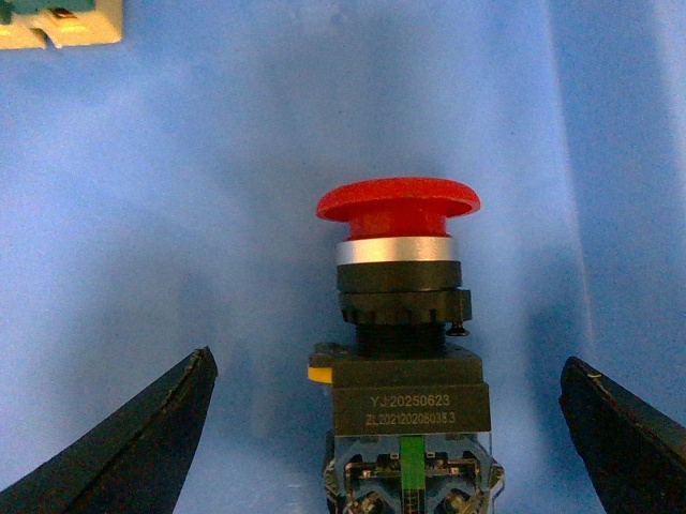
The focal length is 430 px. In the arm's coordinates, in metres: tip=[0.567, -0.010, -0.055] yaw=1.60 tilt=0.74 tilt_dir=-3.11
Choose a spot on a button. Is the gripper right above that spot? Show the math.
Button: pixel (400, 310)
Spot straight below the gripper: (380, 353)
Error right in the picture ~ 0.002 m
Error up in the picture ~ 0.008 m
Picture right, in the arm's axes = (cos(yaw), sin(yaw)) = (cos(1.60), sin(1.60)) = (-0.029, 1.000)
Picture up, in the arm's axes = (-sin(yaw), cos(yaw)) = (-1.000, -0.029)
Move = error right * picture right + error up * picture up = 0.002 * (-0.029, 1.000) + 0.008 * (-1.000, -0.029) = (-0.008, 0.002) m
Goal = tip + move = (0.567, -0.010) + (-0.008, 0.002) = (0.559, -0.008) m
Length of the move = sqrt((-0.008)**2 + 0.002**2) = 0.008 m
Lined up (within 0.02 m)? 0.008 < 0.02, so yes
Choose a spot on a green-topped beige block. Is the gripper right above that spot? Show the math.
Green-topped beige block: pixel (60, 21)
Spot straight below the gripper: (380, 353)
Error right in the picture ~ -0.089 m
Error up in the picture ~ 0.087 m
Picture right, in the arm's axes = (cos(yaw), sin(yaw)) = (cos(1.60), sin(1.60)) = (-0.029, 1.000)
Picture up, in the arm's axes = (-sin(yaw), cos(yaw)) = (-1.000, -0.029)
Move = error right * picture right + error up * picture up = -0.089 * (-0.029, 1.000) + 0.087 * (-1.000, -0.029) = (-0.084, -0.092) m
Goal = tip + move = (0.567, -0.010) + (-0.084, -0.092) = (0.483, -0.102) m
Length of the move = sqrt((-0.084)**2 + (-0.092)**2) = 0.125 m
Lined up (within 0.02 m)? 0.125 >= 0.02, so no
